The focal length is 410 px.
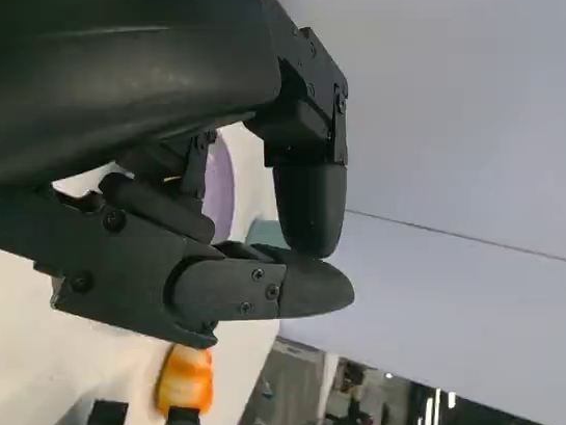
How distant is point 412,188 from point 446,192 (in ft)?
0.164

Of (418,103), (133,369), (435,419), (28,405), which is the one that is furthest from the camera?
(435,419)

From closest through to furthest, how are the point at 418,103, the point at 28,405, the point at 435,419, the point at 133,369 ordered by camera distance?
the point at 28,405 → the point at 133,369 → the point at 418,103 → the point at 435,419

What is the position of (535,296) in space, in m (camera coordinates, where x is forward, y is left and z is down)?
(0.645, -0.402, 0.135)

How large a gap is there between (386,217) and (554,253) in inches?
9.83

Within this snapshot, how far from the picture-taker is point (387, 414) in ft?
11.784

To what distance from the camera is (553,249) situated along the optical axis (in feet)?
1.943

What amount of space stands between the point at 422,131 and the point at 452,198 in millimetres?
118

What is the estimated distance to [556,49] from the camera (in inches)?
17.96

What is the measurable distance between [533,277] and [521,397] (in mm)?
299

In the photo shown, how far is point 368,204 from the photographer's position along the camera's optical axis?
2.281ft

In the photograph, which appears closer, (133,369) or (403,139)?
(133,369)

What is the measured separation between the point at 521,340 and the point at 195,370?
1.860 feet

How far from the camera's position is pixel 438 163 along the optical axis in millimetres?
598

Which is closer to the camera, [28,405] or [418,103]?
[28,405]

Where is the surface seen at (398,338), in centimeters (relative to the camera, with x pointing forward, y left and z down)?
(84.5, -23.8, 26.0)

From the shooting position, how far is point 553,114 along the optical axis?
49.5 cm

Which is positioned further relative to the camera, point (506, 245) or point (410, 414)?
point (410, 414)

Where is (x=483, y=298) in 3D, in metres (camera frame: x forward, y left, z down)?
(0.694, -0.342, 0.148)

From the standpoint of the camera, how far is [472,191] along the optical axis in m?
0.599

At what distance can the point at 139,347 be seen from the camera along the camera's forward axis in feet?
1.354

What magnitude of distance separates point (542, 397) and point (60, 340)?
0.825 metres

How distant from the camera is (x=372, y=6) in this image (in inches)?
20.37
